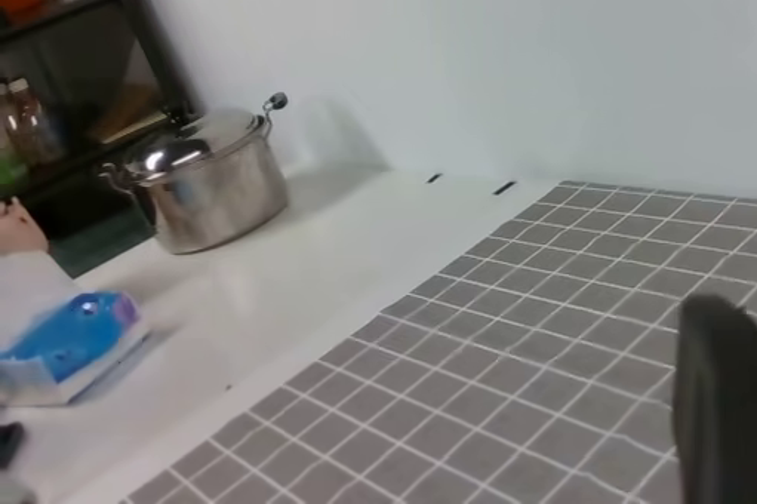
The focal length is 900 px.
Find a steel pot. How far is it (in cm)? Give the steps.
Pixel: (209, 178)
Edge pixels: (188, 123), (234, 237)
Size in the image = √((234 − 188)² + (237 − 123)²) = 123 px
Physical size ≈ 18.1 cm
Distance from the camera = focal length × physical size / size in the image = 900 × 18.1 / 123 = 132.4 cm
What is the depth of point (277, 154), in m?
1.55
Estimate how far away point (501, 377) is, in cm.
70.6
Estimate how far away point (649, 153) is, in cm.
92.7
